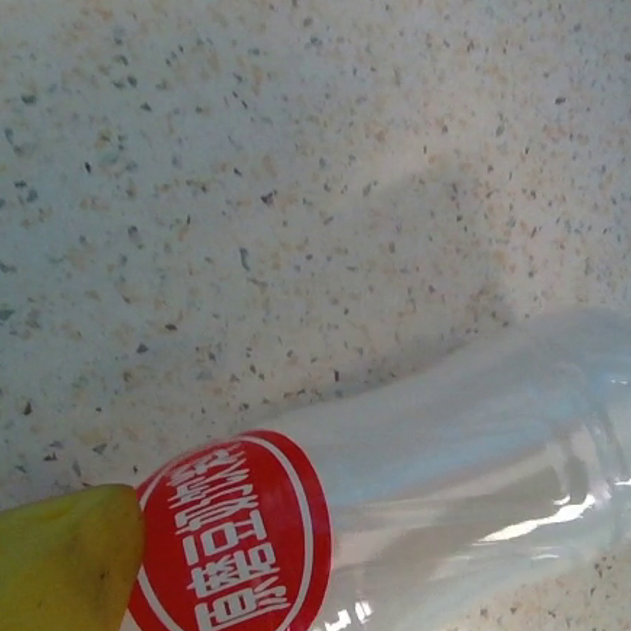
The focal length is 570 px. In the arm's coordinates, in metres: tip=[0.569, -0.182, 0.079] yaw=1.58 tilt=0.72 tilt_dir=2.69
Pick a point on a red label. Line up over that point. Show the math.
Red label: pixel (232, 578)
Where the gripper would land: (304, 475)
Error right in the picture ≈ -0.024 m
Error up in the picture ≈ -0.008 m
Picture right, in the arm's axes = (cos(yaw), sin(yaw)) = (cos(1.58), sin(1.58)) = (-0.009, 1.000)
Picture up, in the arm's axes = (-sin(yaw), cos(yaw)) = (-1.000, -0.009)
Move = error right × picture right + error up × picture up = -0.024 × (-0.009, 1.000) + (-0.008) × (-1.000, -0.009) = (0.008, -0.024) m
Target = tip + move = (0.569, -0.182) + (0.008, -0.024) = (0.577, -0.206) m
Length of the move = √(0.008² + (-0.024)²) = 0.025 m
Lined up before moving (within 0.02 m)? 0.025 ≥ 0.02, so no
